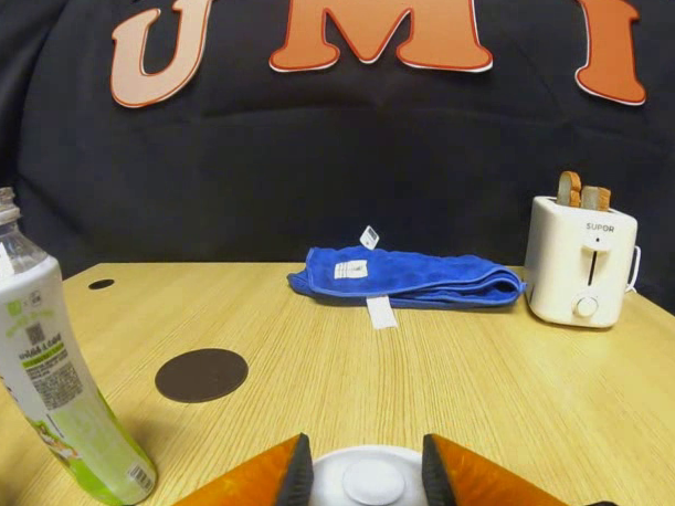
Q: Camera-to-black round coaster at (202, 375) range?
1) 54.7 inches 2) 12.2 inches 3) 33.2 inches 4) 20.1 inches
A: 2
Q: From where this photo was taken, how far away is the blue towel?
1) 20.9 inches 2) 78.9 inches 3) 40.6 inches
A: 1
